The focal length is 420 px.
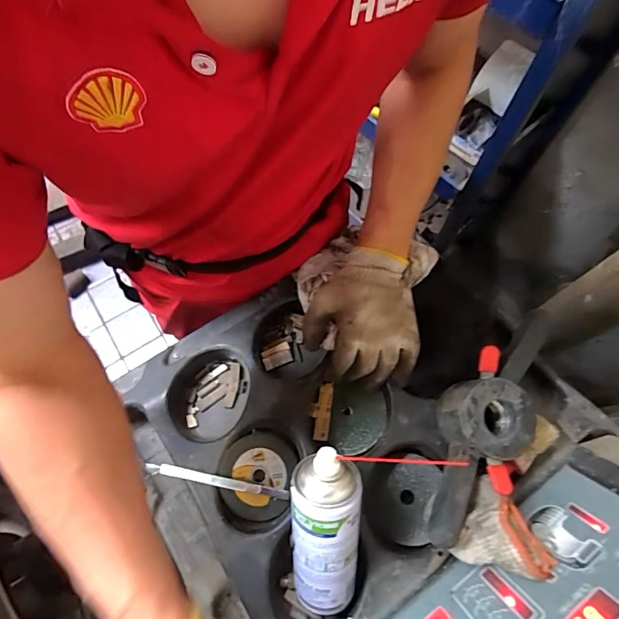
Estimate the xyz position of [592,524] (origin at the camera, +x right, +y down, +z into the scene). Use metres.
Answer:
(0.283, 0.215, 0.419)

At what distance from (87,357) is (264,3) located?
292 mm

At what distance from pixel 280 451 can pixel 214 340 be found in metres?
0.170

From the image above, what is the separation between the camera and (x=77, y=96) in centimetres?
20.5

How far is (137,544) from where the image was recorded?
316 mm

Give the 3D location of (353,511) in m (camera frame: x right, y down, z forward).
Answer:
(0.039, 0.180, 0.375)

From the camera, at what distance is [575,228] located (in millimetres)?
1062

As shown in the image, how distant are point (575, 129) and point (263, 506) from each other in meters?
0.945

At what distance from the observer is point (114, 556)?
0.303 metres

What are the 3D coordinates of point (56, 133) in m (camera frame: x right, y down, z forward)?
(-0.131, -0.091, 0.218)

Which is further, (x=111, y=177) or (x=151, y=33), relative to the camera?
(x=111, y=177)

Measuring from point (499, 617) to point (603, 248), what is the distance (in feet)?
3.169

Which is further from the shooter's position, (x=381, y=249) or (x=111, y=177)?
(x=381, y=249)

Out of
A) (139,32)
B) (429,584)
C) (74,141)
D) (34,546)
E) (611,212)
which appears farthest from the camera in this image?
(611,212)

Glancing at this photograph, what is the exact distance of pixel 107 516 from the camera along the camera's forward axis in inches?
12.23

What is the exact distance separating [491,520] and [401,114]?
1.390ft

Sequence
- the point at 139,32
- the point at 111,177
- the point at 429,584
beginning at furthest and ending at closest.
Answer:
1. the point at 429,584
2. the point at 111,177
3. the point at 139,32

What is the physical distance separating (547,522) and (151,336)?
1.344 meters

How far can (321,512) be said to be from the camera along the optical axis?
1.229 ft

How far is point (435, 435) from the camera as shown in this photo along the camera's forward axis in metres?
0.489

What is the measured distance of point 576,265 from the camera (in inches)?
44.66

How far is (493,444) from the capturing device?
1.411ft
